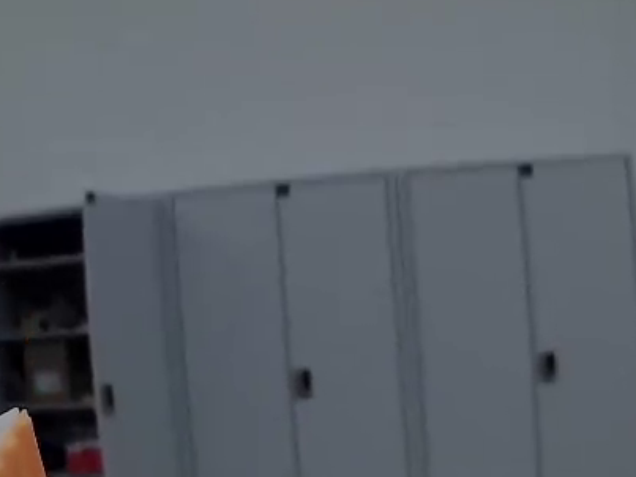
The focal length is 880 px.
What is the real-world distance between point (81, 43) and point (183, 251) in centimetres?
114.3

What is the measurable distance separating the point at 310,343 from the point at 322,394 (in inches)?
6.97

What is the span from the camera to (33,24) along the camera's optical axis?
350.4 centimetres

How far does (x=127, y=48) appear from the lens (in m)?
3.447

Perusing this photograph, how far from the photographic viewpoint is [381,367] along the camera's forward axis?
287.8 centimetres

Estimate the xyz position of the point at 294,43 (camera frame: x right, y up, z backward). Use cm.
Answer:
(-10.0, 77.3, -336.6)

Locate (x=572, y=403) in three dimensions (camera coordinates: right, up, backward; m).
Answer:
(0.851, -0.550, -2.791)

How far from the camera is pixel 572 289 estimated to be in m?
2.778

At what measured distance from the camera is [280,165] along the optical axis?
339.0 cm

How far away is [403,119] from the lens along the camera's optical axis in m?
3.334

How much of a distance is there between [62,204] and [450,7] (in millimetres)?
1777

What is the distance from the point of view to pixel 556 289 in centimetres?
278.6

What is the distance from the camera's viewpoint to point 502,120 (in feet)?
10.828

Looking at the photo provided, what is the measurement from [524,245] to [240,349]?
3.351 ft

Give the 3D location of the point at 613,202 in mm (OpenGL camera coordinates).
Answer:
(973, 126, -2753)

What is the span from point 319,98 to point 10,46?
1.422 m

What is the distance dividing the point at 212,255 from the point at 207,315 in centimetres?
20.7

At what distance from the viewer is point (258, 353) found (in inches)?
116.17
